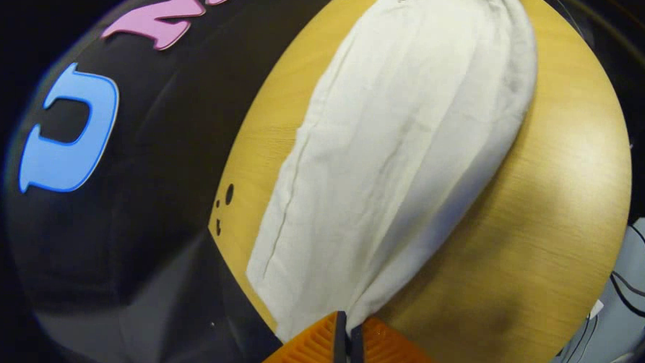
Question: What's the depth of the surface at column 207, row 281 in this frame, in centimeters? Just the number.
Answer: 54.2

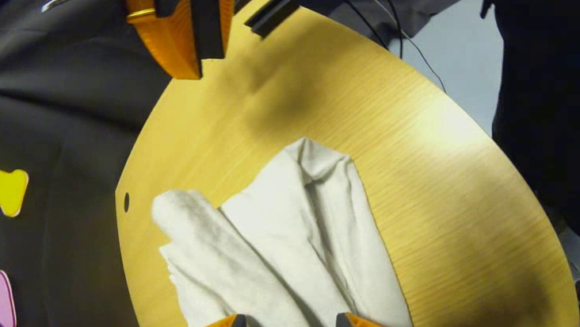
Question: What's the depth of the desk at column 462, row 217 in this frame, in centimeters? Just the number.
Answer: 10.9

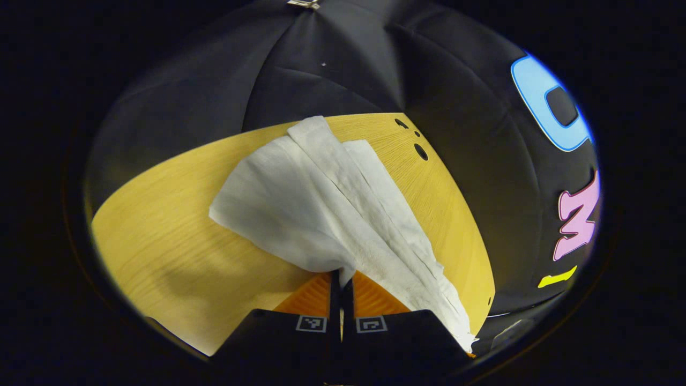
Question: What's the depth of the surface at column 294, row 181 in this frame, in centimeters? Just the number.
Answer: 14.4

